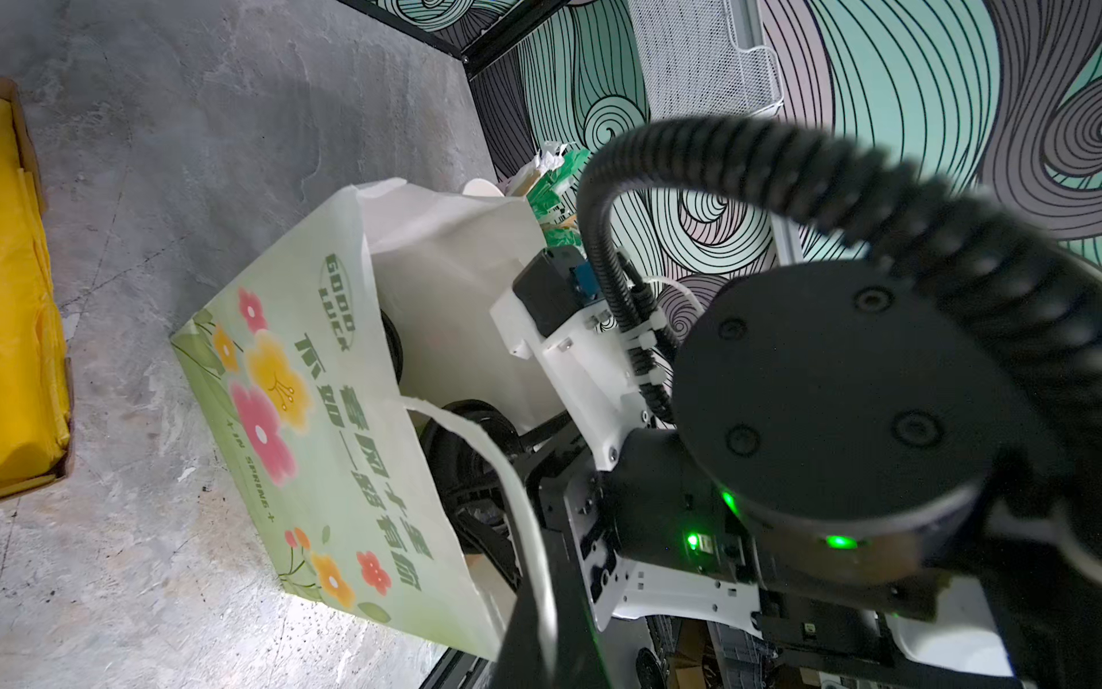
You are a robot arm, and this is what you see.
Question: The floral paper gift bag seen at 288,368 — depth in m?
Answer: Roughly 0.198 meters.

